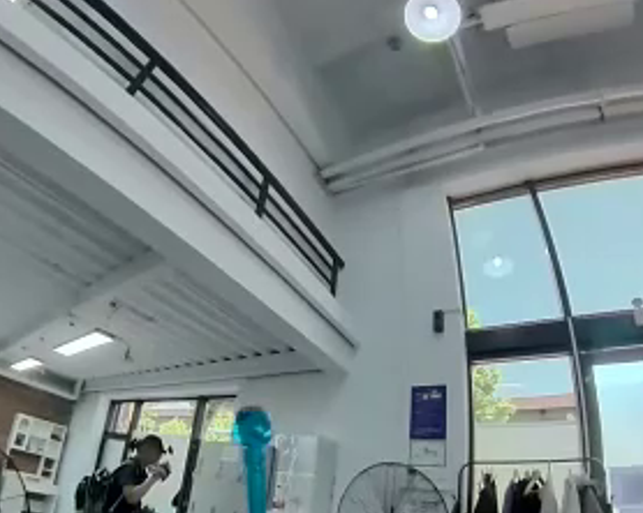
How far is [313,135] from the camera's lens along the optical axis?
166.73 inches

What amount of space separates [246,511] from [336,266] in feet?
8.81

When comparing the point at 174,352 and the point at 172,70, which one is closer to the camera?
the point at 172,70

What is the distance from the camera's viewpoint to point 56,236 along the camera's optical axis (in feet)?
7.27

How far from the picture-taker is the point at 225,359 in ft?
13.05

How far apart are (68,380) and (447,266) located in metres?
6.43

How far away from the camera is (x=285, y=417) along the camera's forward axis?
3.23 metres

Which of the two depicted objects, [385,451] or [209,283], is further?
[385,451]

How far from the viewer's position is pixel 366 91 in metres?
4.65

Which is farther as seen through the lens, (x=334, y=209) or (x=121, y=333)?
(x=334, y=209)

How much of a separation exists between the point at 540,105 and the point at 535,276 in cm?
176.6

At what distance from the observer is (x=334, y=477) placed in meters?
2.61

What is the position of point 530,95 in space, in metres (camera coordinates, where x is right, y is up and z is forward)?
(2.497, 2.046, 4.050)

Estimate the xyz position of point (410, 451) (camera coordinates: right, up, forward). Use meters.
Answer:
(0.768, -1.525, 2.489)

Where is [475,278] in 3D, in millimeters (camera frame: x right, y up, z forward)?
(1550, -167, 3482)

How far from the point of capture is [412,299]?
3.40 m

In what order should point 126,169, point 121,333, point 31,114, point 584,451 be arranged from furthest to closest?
point 121,333, point 584,451, point 126,169, point 31,114

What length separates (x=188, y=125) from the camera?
2.56m

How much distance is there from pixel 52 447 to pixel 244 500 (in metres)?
4.51

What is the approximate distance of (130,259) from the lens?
2.43m

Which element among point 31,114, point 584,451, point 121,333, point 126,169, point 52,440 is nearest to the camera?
point 31,114

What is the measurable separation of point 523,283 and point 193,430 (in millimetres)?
4242

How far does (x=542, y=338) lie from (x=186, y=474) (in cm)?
426.2
